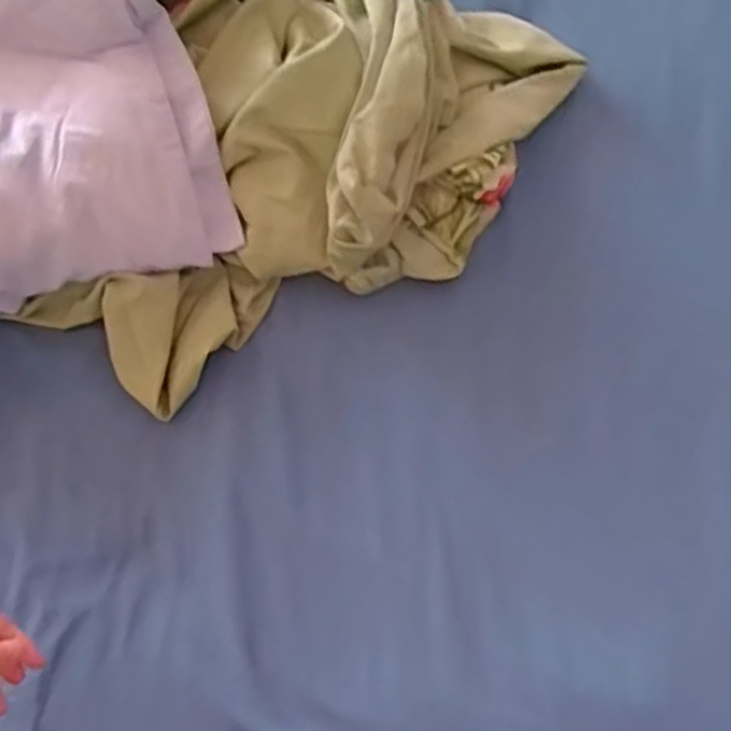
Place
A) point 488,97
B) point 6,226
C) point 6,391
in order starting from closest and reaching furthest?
point 6,226 → point 6,391 → point 488,97

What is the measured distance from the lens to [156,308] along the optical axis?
2.259 feet

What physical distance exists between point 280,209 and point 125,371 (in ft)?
0.66

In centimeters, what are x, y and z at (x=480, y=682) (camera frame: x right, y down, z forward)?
(9.1, 26.1, 67.5)

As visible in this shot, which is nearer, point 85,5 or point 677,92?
point 85,5

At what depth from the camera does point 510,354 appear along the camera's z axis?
746mm

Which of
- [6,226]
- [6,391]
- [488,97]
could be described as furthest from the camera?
[488,97]

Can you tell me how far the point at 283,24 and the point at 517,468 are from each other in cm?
45.8

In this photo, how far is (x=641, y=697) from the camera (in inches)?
26.88

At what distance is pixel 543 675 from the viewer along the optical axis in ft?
2.23

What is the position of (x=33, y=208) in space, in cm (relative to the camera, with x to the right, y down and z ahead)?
(-27.3, -12.8, 63.6)

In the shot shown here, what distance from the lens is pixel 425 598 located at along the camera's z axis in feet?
2.25

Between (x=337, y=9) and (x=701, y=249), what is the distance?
40.2 cm

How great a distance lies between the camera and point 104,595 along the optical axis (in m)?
0.67

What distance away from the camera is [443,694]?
26.36 inches

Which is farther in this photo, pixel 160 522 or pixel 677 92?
pixel 677 92

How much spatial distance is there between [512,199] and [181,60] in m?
0.33

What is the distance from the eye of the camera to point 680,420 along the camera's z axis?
0.74 metres

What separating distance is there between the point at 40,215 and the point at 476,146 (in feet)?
1.28

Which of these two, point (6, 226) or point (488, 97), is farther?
point (488, 97)

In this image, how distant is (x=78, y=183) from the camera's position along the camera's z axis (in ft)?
2.13

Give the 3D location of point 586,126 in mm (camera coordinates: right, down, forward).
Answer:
(205, -227, 819)

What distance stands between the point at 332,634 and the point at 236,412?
0.21 m
